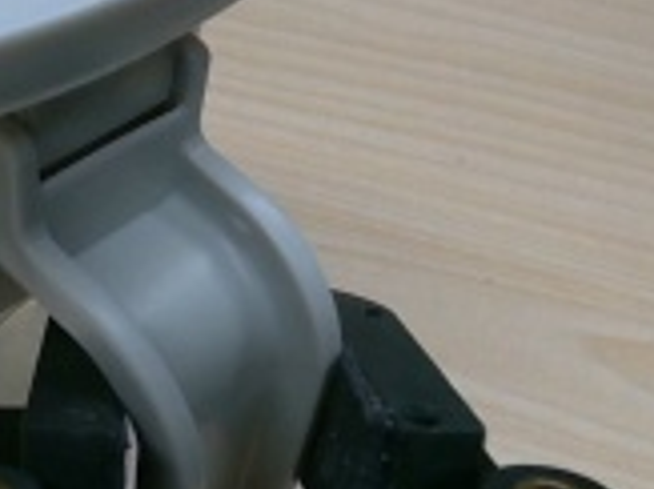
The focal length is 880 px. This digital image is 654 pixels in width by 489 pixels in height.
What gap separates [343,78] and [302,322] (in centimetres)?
17.3

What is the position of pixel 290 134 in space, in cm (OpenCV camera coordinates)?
(-1.0, -2.8, 23.2)

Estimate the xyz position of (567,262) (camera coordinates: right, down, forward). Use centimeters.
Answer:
(5.6, 0.5, 22.7)

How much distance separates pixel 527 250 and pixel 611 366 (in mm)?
34

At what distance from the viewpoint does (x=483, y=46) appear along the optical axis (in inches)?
10.99

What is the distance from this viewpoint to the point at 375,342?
9.3 cm

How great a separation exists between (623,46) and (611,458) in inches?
6.00

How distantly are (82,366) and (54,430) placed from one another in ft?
0.04

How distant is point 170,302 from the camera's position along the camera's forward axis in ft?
0.28

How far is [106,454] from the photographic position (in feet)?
0.23

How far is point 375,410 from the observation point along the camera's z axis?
0.08 m

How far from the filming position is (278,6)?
0.27 meters

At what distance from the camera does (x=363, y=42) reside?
0.27 m

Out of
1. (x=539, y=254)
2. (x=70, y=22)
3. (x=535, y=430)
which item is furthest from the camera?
(x=539, y=254)

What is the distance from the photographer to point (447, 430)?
78 millimetres

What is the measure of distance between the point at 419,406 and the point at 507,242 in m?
0.15

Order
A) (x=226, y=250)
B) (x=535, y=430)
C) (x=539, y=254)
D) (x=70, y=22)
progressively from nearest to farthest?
(x=70, y=22)
(x=226, y=250)
(x=535, y=430)
(x=539, y=254)

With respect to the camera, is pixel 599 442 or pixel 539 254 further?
pixel 539 254

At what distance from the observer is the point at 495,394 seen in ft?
0.64

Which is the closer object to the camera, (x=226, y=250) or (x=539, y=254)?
(x=226, y=250)

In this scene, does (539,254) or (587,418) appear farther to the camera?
(539,254)

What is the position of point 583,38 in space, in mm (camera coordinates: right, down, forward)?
(76, -63, 295)
